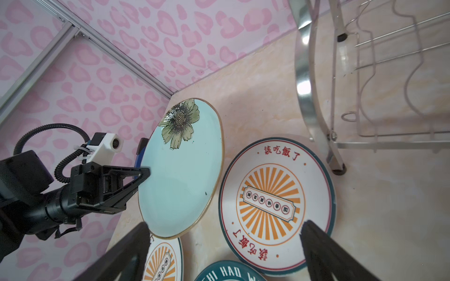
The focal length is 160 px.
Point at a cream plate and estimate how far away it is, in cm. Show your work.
Pixel: (277, 190)
Opposite edges: (236, 254), (315, 154)
Apparent span = √((315 - 236)² + (254 - 154)²) = 127 px
True span ≈ 17.3 cm
Distance = focal length × true span / apparent span = 160 × 17.3 / 127 = 21.8 cm
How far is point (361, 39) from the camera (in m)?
0.257
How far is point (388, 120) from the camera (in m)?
0.191
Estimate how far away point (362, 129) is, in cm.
20.5
